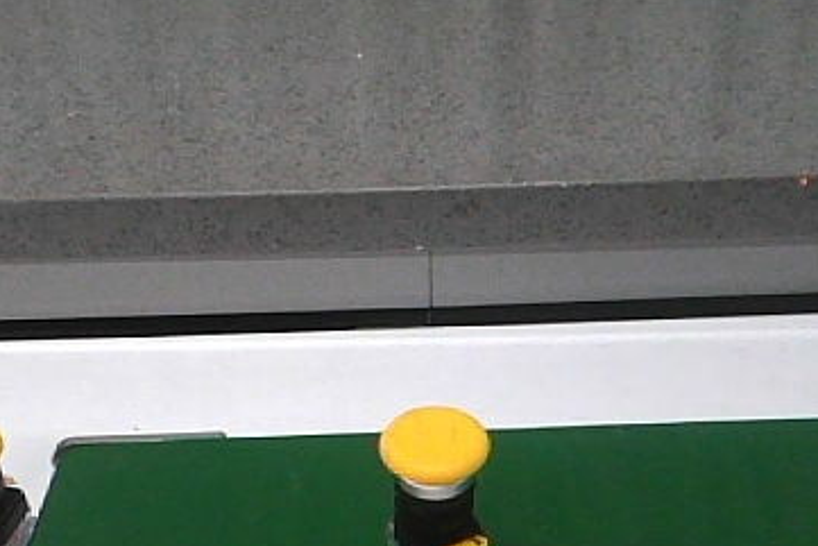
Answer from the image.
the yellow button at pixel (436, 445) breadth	1.5 inches
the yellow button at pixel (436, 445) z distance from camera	15.4 inches
